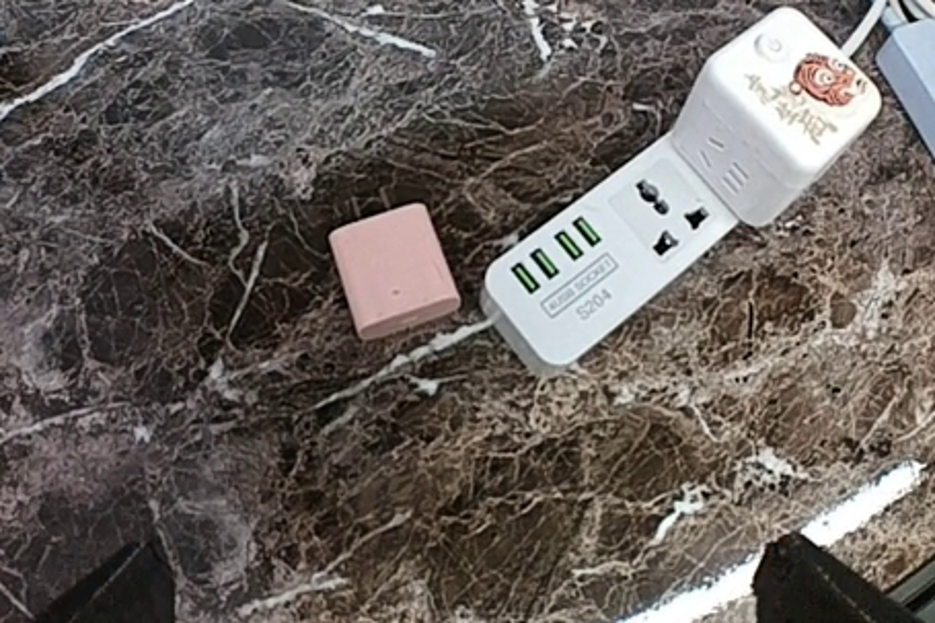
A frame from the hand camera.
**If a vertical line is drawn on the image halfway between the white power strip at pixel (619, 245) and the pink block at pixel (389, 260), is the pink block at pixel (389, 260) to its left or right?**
left

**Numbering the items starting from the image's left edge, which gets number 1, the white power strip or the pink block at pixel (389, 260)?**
the pink block

